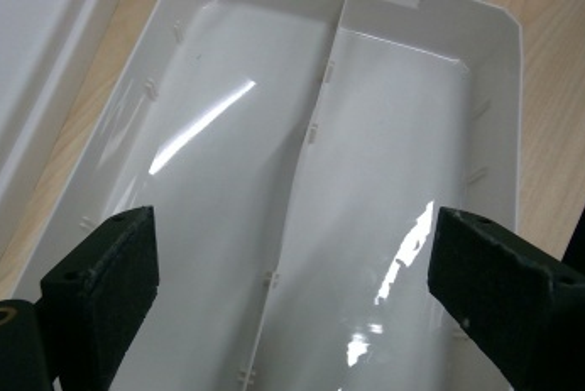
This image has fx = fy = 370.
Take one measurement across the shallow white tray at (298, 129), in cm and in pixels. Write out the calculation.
Physical size: about 18.0 cm
Opposite edges: (58, 203), (516, 203)
Size in the image = 516 - 58 = 458 px
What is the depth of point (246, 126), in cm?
18.7
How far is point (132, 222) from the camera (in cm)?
8.6
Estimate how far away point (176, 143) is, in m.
0.182
